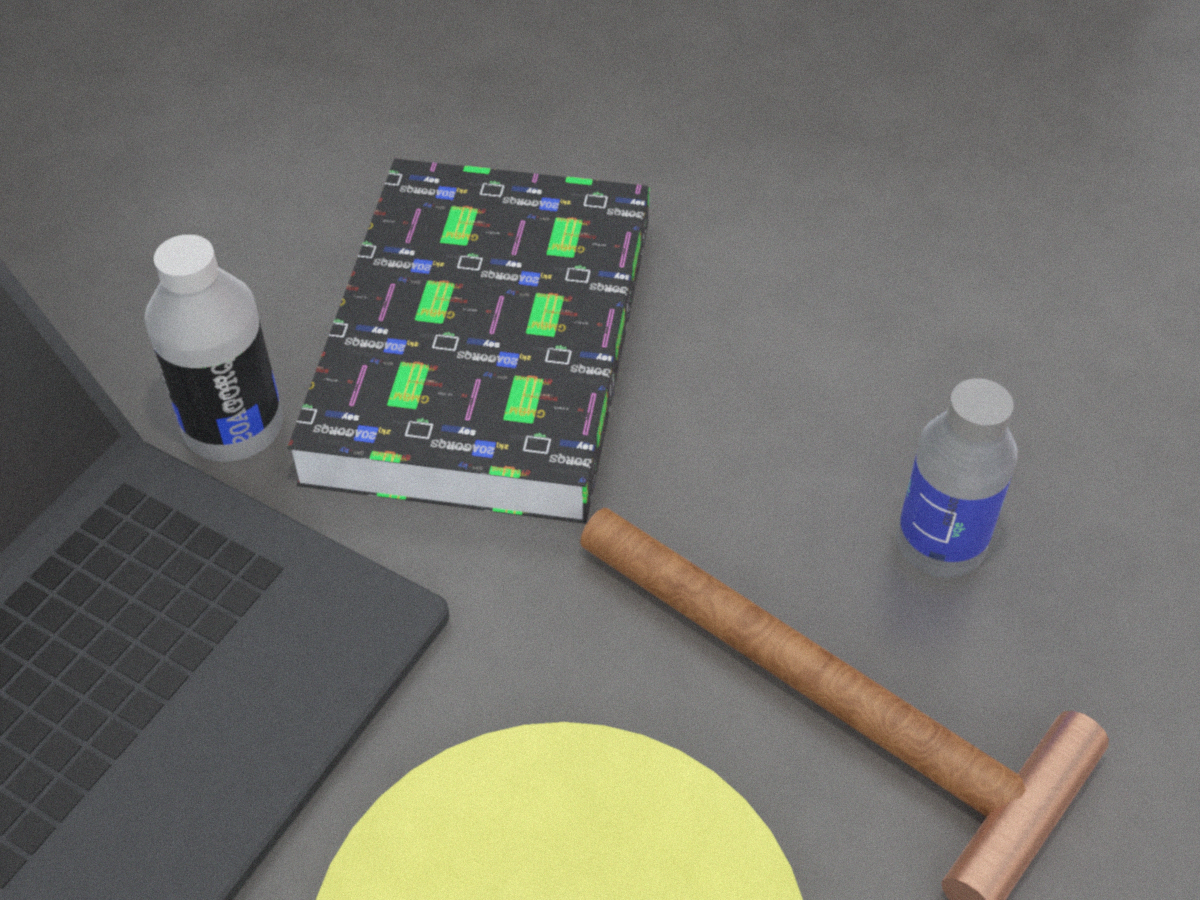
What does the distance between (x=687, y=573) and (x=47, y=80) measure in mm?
618

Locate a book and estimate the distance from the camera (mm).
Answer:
(477, 342), 890 mm

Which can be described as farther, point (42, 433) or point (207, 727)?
point (42, 433)

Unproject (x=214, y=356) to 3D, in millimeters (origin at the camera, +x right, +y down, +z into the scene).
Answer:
(-202, -49, 813)

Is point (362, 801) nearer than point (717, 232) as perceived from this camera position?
Yes

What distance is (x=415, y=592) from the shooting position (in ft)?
2.65

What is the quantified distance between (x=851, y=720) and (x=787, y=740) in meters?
0.03

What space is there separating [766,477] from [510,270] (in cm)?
19.9

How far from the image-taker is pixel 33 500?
2.714 feet

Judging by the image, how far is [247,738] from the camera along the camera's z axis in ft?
2.48

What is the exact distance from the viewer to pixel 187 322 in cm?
80.1

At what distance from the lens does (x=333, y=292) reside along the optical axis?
3.159ft

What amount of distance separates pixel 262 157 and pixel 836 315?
0.40m

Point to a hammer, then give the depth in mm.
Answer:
(878, 713), 750 mm

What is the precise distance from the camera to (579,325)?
898mm

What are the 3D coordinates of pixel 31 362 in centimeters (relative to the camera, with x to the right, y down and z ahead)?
(-30.2, -4.7, 82.4)

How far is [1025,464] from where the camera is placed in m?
0.88

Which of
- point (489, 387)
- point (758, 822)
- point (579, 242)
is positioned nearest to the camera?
point (758, 822)

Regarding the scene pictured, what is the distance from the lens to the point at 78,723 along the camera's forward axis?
2.494 feet
